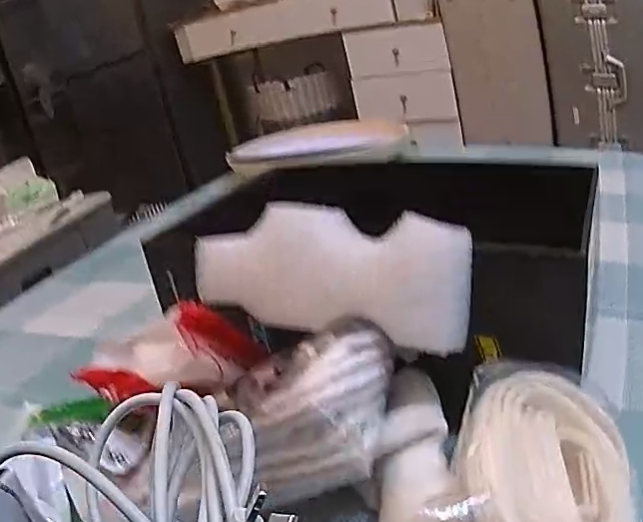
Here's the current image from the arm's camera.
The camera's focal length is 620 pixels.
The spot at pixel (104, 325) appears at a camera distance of 36.0 centimetres.
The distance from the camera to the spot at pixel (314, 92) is 213.7 centimetres.
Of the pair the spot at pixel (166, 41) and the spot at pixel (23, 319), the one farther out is the spot at pixel (166, 41).
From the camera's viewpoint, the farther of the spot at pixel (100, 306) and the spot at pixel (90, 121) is the spot at pixel (90, 121).
